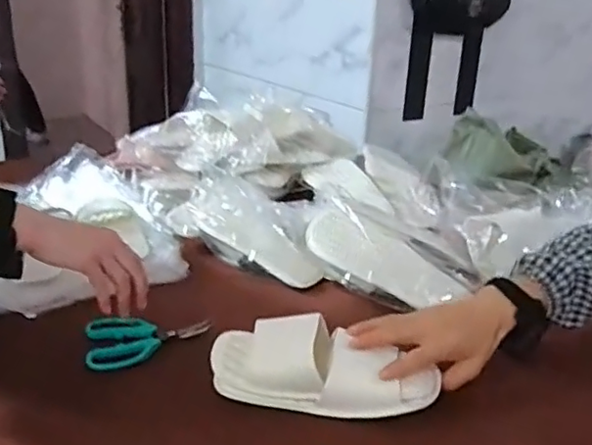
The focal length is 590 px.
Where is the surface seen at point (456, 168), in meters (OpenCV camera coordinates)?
(0.518, -0.176, 1.925)

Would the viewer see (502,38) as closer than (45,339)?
No

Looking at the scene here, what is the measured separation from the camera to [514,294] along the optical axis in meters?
0.72

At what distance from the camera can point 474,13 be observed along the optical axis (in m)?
2.16

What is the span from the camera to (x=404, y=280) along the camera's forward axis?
32.40 inches

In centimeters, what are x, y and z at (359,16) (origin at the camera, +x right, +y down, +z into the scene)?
(22.7, -73.6, 211.3)

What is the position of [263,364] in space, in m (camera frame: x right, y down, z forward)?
(-0.034, 0.148, 0.618)

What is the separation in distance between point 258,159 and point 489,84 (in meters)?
1.88

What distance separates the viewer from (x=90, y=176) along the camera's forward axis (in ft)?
3.77

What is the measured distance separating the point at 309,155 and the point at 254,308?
0.51m

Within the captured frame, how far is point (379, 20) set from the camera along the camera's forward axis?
2050mm

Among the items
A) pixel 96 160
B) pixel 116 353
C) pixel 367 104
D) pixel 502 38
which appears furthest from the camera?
pixel 502 38

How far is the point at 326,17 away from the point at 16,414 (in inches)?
79.70

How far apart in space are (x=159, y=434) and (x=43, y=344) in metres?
0.24

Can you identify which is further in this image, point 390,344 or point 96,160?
point 96,160

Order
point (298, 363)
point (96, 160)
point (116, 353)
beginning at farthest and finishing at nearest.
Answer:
point (96, 160), point (116, 353), point (298, 363)

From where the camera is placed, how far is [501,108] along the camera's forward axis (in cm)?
275.8

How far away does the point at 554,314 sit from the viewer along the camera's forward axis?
2.284 ft

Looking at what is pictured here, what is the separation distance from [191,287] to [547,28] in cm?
234.6

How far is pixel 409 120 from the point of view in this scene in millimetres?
2320

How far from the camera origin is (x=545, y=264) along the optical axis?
701 millimetres

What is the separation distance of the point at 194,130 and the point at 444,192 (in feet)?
1.75
